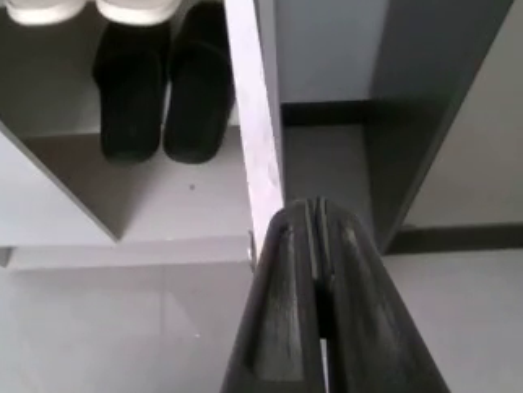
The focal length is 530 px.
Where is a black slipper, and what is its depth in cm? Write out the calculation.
Pixel: (129, 70)
Edge pixels: (99, 89), (163, 94)
Size in pixels = sqrt((163 - 99)**2 + (94 - 89)**2) = 64 px
Physical size ~ 8.4 cm
Depth = focal length * physical size / size in pixels = 530 * 8.4 / 64 = 69.6 cm
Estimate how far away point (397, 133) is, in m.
0.826
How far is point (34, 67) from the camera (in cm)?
75.5
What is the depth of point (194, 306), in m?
1.071
